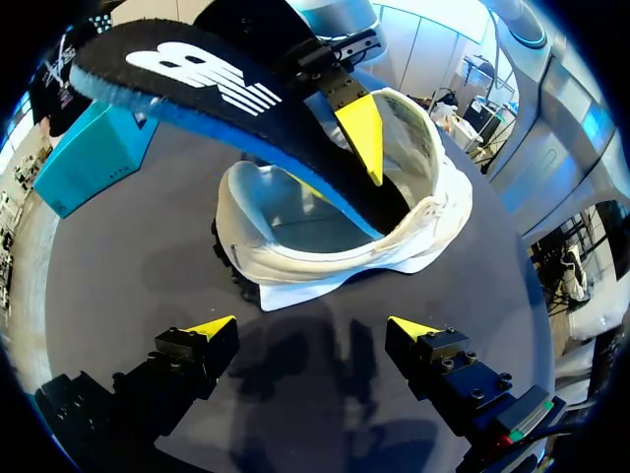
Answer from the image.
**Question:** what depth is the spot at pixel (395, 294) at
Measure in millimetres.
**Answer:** 196

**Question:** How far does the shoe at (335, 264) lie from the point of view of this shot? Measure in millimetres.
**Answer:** 119

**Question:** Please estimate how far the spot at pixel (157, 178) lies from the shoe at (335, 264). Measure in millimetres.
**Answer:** 312

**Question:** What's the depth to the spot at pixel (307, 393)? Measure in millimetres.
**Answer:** 149

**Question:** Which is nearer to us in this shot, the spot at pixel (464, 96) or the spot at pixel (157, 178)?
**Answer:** spot at pixel (157, 178)

